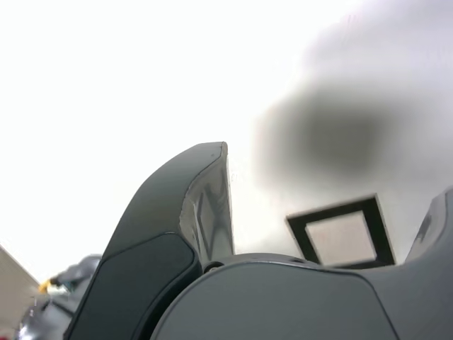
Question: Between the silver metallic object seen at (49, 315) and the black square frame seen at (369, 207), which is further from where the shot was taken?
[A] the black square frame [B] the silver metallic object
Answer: B

